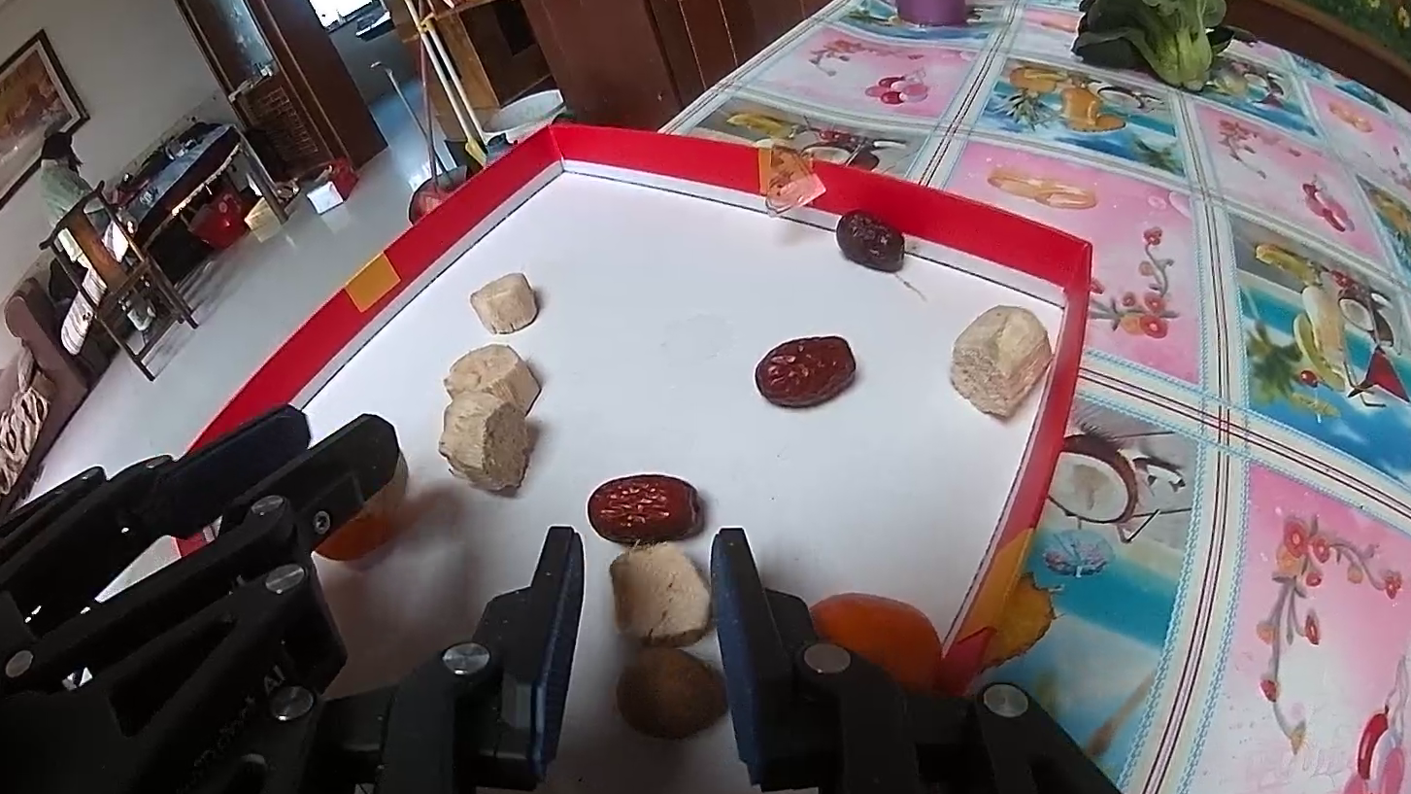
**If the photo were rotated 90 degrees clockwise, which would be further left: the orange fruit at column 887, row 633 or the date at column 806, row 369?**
the orange fruit

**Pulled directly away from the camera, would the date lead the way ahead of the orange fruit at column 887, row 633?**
yes

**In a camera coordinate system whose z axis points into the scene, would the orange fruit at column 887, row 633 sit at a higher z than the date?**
no

